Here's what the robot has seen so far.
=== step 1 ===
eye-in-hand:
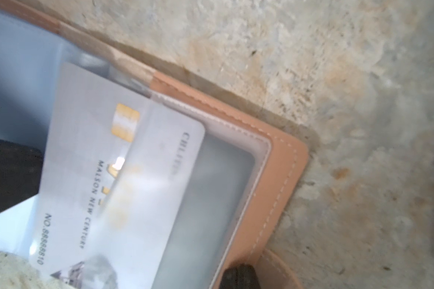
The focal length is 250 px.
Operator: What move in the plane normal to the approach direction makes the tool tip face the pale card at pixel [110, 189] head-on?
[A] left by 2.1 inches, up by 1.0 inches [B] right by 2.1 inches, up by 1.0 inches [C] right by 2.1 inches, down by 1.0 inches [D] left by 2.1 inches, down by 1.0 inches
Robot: A
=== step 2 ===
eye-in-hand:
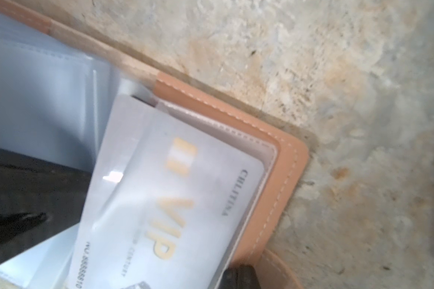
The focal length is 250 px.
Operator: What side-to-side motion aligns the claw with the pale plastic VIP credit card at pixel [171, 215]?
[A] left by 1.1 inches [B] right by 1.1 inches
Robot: A
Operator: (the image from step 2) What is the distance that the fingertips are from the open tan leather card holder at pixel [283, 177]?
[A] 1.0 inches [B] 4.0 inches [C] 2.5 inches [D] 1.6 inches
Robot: D
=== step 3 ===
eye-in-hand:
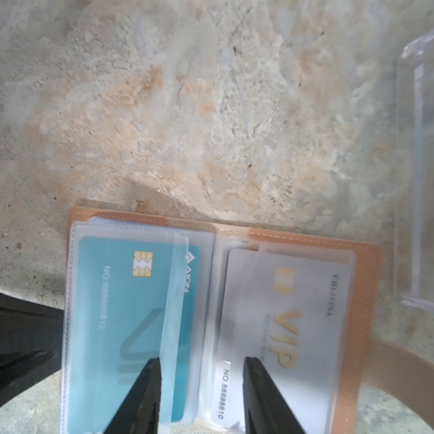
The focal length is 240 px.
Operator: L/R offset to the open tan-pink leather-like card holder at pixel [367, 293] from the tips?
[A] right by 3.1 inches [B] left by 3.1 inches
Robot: A
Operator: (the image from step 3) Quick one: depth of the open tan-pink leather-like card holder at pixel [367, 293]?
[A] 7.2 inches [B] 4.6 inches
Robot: B
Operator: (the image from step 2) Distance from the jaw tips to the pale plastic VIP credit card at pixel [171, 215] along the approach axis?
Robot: 0.4 inches
